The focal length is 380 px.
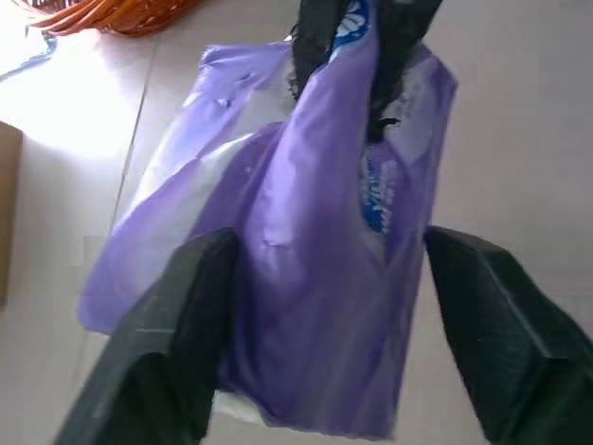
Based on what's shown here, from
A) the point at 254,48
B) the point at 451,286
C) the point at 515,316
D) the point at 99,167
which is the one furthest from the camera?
the point at 99,167

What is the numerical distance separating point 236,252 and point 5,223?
342 mm

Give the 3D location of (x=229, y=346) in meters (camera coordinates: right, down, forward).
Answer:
(-0.015, 0.027, 0.082)

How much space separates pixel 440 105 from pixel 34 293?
31.7 cm

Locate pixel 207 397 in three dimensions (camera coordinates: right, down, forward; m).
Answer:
(-0.017, 0.033, 0.070)

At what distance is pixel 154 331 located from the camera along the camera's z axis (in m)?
0.061

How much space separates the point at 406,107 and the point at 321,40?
0.037 metres

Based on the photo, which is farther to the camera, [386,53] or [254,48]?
[254,48]

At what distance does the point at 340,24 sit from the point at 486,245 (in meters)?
0.063

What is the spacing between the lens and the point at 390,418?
88mm

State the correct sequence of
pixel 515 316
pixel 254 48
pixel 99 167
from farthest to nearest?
pixel 99 167 → pixel 254 48 → pixel 515 316

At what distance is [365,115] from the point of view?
9.1cm

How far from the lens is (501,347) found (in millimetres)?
68

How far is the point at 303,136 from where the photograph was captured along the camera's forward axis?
8.6cm

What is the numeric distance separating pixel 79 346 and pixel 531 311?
0.274 metres

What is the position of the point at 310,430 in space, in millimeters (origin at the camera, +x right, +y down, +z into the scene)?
(3, 43, 77)

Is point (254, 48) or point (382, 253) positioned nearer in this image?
point (382, 253)

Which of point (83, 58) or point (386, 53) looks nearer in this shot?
point (386, 53)

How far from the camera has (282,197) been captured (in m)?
0.082

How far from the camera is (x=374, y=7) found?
9.2 centimetres

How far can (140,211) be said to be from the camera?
0.113 m

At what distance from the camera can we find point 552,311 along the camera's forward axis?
6.3 centimetres

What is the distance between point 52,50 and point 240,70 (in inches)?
15.51
